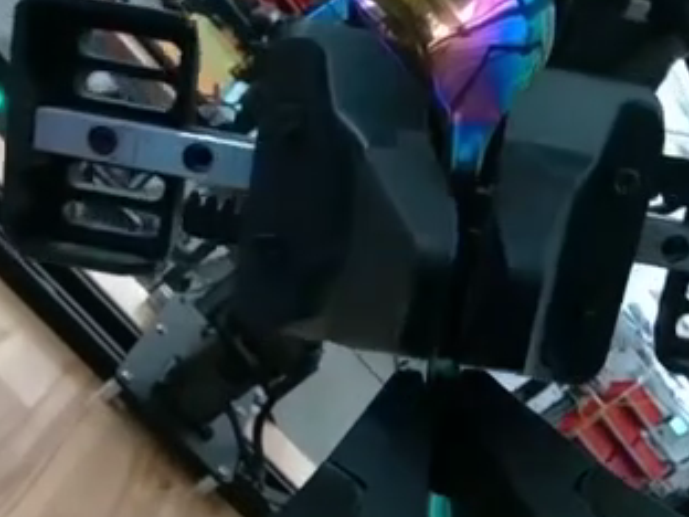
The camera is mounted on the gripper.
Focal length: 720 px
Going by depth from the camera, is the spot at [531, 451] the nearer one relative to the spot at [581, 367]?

Yes.

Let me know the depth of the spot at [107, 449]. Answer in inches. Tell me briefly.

That's 20.0 in.

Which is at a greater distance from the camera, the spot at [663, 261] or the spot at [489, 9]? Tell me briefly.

The spot at [663, 261] is the more distant one.

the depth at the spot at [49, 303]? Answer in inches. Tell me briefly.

Depth: 21.9 in.

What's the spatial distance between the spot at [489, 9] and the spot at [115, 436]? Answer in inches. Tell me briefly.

It comes to 19.4 in.

